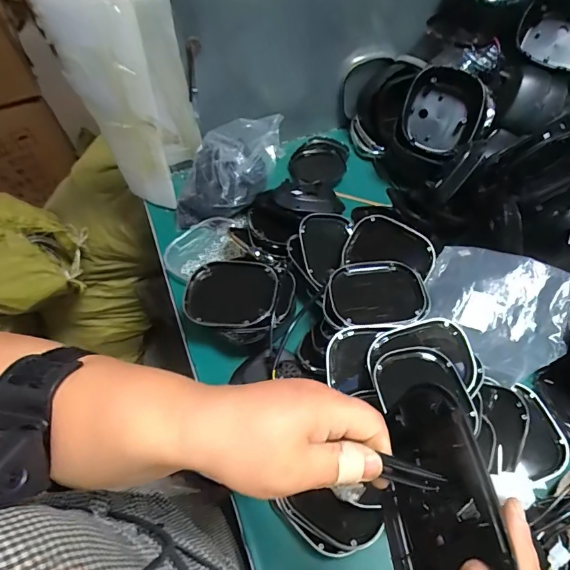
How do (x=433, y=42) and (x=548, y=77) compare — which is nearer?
(x=548, y=77)

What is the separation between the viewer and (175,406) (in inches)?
9.78

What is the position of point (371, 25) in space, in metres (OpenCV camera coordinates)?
(0.182, -0.526, 0.853)

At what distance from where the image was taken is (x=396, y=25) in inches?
33.82

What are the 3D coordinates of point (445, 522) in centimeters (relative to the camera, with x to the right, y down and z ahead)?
(10.7, 15.7, 25.0)

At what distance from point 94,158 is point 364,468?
1237 mm

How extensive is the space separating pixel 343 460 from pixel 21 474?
167mm

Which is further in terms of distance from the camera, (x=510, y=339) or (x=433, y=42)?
(x=433, y=42)

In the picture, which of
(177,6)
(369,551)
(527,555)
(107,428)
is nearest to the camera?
(527,555)

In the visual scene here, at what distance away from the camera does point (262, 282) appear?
0.666 metres

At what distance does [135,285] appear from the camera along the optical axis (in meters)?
1.327

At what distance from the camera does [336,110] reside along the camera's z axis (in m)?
0.958

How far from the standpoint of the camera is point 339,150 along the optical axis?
95.9 centimetres

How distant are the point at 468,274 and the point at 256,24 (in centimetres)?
58.9

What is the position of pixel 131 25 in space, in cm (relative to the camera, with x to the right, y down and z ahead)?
(-23.7, -41.3, 72.3)

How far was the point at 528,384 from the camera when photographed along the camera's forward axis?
1.936ft

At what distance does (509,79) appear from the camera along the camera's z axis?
0.756 m

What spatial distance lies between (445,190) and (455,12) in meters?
0.399

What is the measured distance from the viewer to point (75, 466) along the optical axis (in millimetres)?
255

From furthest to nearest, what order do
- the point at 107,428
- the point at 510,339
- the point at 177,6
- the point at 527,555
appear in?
the point at 177,6, the point at 510,339, the point at 107,428, the point at 527,555

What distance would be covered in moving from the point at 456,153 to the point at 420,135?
11.0 cm

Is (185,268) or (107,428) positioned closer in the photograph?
(107,428)

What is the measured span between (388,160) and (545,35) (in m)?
0.377
